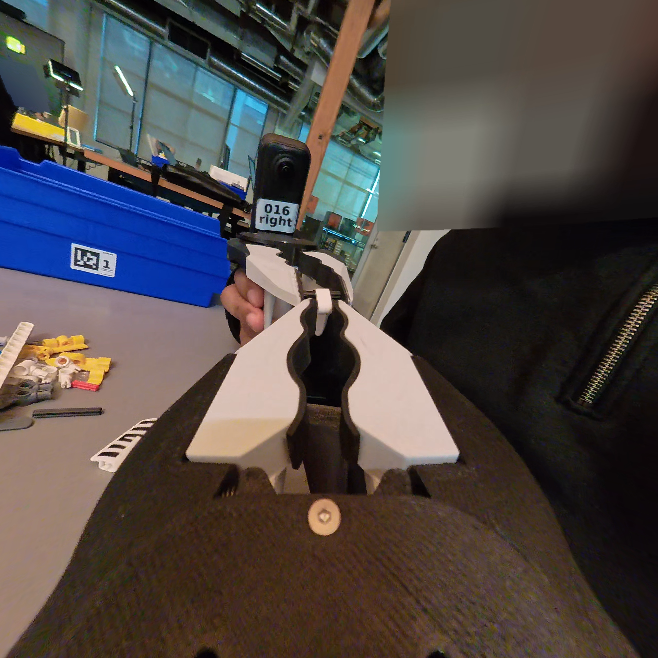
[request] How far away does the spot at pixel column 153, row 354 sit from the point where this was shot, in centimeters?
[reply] 25.7 centimeters
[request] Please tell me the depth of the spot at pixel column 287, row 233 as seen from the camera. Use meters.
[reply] 0.284 meters
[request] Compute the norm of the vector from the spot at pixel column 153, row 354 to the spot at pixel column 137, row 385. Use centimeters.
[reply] 4.9 centimeters
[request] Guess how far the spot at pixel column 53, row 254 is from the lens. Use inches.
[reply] 11.9 inches
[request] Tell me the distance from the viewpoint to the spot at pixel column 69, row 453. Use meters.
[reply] 0.152 meters
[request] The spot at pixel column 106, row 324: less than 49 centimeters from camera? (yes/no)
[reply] yes
